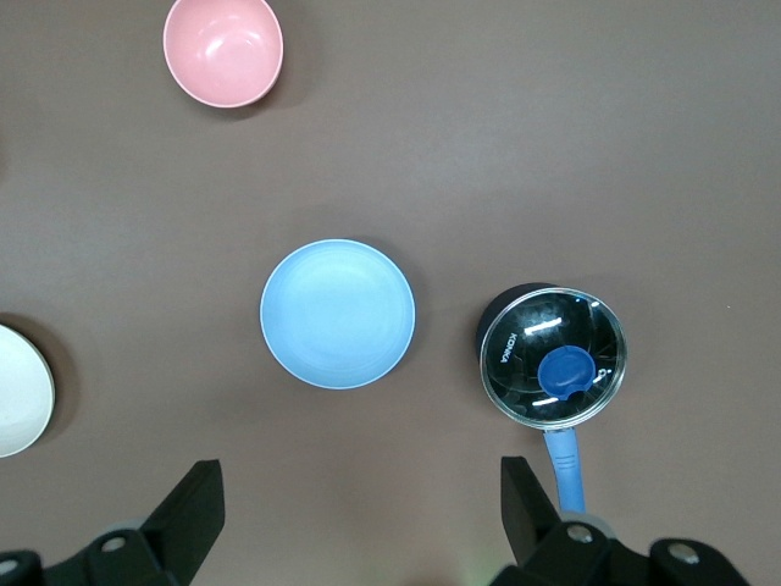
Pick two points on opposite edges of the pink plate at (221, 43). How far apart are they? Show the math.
Real span ≈ 13.6 cm
Edges: (165, 53), (282, 53)
Span in the image = 282 - 165 = 117 px
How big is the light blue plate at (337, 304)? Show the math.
Real span ≈ 20.0 cm
Edges: (260, 314), (414, 314)
Span in the image = 414 - 260 = 154 px
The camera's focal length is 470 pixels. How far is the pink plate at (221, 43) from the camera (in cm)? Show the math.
Distance from the camera = focal length · real span / span in the image = 470 · 13.6 / 117 = 54.6 cm
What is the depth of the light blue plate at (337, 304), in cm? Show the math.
Distance from the camera = focal length · real span / span in the image = 470 · 20.0 / 154 = 61.0 cm
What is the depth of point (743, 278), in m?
0.617
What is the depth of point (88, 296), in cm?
64.0
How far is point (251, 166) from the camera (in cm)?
60.9
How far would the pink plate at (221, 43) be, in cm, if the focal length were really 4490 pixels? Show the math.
Distance from the camera = focal length · real span / span in the image = 4490 · 13.6 / 117 = 521.9 cm
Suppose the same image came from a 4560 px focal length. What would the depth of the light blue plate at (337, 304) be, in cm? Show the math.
Distance from the camera = focal length · real span / span in the image = 4560 · 20.0 / 154 = 592.2 cm
